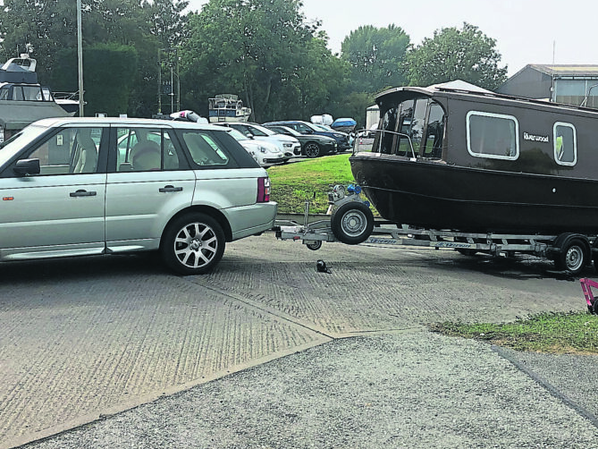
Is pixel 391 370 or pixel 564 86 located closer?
pixel 391 370

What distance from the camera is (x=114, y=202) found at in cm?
908

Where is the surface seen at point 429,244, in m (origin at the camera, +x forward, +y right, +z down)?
(11.54, 1.84, 0.28)

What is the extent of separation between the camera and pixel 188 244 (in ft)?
31.3

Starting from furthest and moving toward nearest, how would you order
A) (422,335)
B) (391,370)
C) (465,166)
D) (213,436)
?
(465,166) > (422,335) > (391,370) > (213,436)

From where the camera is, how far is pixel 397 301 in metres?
8.76

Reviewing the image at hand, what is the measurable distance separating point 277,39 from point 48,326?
6756 centimetres

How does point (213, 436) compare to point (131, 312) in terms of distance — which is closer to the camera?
point (213, 436)

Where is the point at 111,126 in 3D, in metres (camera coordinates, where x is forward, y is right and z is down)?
(9.29, -2.18, -1.14)

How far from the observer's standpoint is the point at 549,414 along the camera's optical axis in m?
5.11

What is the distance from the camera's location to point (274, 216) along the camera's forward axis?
10.3 meters

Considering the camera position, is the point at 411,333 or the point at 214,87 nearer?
the point at 411,333

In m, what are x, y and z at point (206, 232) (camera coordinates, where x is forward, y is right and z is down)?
(9.65, -1.11, 0.09)

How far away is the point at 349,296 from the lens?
351 inches

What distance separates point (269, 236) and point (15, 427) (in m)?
9.23

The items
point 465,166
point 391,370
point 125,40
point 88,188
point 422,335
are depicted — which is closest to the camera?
point 391,370

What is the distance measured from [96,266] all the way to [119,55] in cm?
5434

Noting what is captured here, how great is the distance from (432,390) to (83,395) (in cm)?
233

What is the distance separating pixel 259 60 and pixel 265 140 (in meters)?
42.7

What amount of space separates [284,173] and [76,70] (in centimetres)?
4504

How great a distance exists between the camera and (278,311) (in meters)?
8.01

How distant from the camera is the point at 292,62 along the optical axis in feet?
239

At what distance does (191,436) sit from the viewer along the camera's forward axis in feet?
15.3
